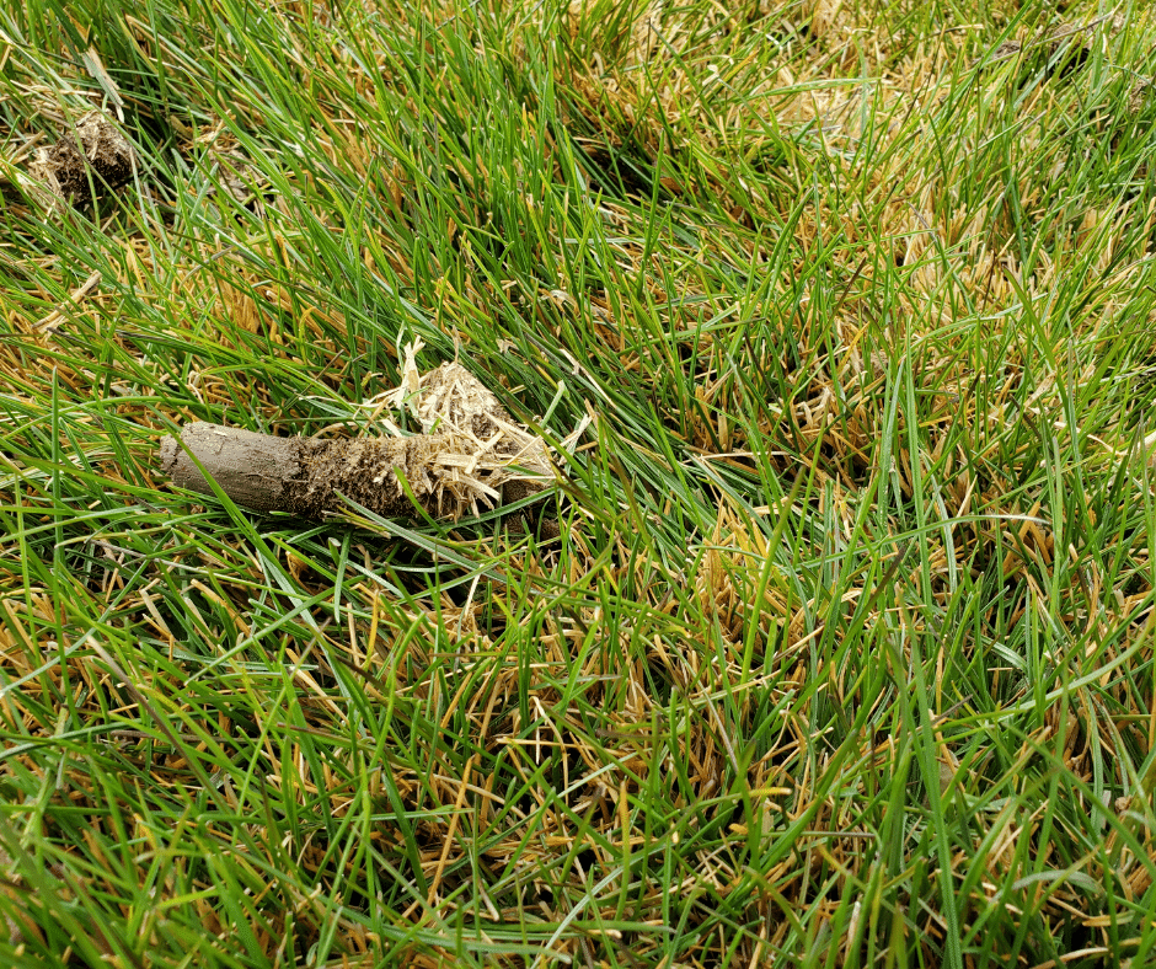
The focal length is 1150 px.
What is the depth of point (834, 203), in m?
0.285
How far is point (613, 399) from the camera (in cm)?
25.3
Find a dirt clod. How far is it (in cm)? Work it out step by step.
Position in the image: (86, 160)
Edge pixels: (39, 181), (127, 140)
Size in pixels = sqrt((127 - 39)**2 + (181 - 140)**2) = 97 px
Physical size ~ 2.5 cm
Distance = focal length * physical size / size in pixels = 1150 * 2.5 / 97 = 29.6 cm
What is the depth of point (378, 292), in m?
0.260
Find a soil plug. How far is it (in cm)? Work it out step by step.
Position in the image: (378, 469)
Edge pixels: (167, 472), (544, 446)
Size in pixels = sqrt((544 - 167)**2 + (472 - 446)**2) = 378 px
Physical size ~ 7.6 cm
Distance = focal length * physical size / size in pixels = 1150 * 7.6 / 378 = 23.1 cm
